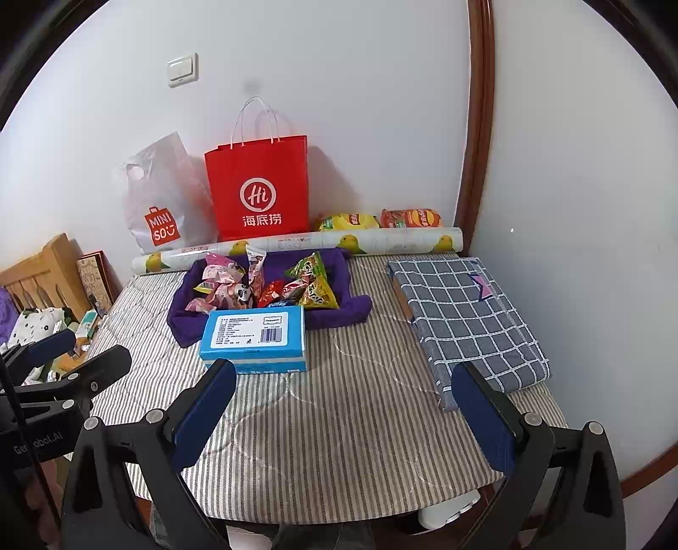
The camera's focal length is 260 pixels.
1. What's the length of the vector from the blue box seen at (254, 334) to the surface at (457, 91)? No need to be exact. Reply in plain English.
31 in or so.
2. What's the length of the vector from the surface at (205, 255) to the surface at (130, 196)? No need to be exact. Reply in plain English.
10 in or so.
3. What's the length of the vector from the surface at (406, 472) to the surface at (304, 357)? No need to be exact. Reply in plain English.
8 in or so.
4. What's the length of the vector from the surface at (442, 202) to the surface at (357, 233)? No need to be exact. Reply in plain English.
14 in or so.
5. From the viewpoint of this shot, is the blue box seen at (254, 334) under 8 in away? True or false?
False.
6. Quick one: depth of the surface at (205, 255)? No need to be exact. Reply in plain English.
Approximately 21 in.
7. Depth check: which is nearer the camera, the surface at (304, 357) or the surface at (357, 233)? Reply in plain English.
Going with the surface at (304, 357).
8. Tell which is farther away: the surface at (442, 202) or the surface at (457, 91). Reply in plain English.
The surface at (442, 202) lies farther out.
